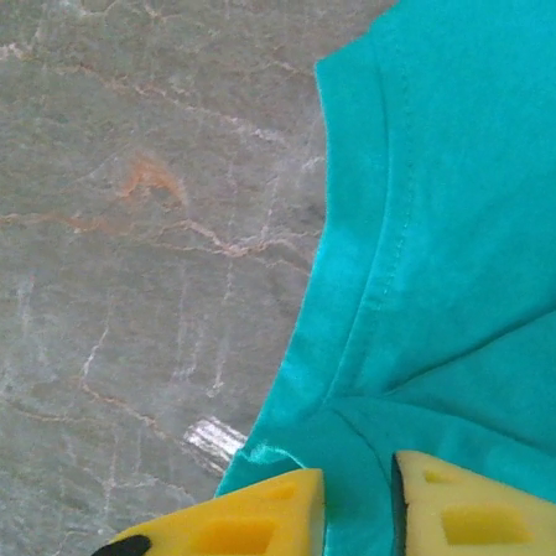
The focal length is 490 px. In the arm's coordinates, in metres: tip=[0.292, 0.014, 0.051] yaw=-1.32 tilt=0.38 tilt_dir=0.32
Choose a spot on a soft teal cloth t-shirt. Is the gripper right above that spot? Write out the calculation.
Soft teal cloth t-shirt: at (525, 315)
Going straight down, the gripper lands at: (357, 466)
Error right in the picture ≈ 0.041 m
Error up in the picture ≈ 0.028 m
Picture right, in the arm's axes = (cos(yaw), sin(yaw)) = (cos(-1.32), sin(-1.32)) = (0.248, -0.969)
Picture up, in the arm's axes = (-sin(yaw), cos(yaw)) = (0.969, 0.248)
Move = error right × picture right + error up × picture up = 0.041 × (0.248, -0.969) + 0.028 × (0.969, 0.248) = (0.037, -0.033) m
New position = tip + move = (0.292, 0.014) + (0.037, -0.033) = (0.329, -0.019) m
Distance to move = √(0.037² + (-0.033)²) = 0.050 m
Lined up (within 0.02 m)? 0.050 ≥ 0.02, so no
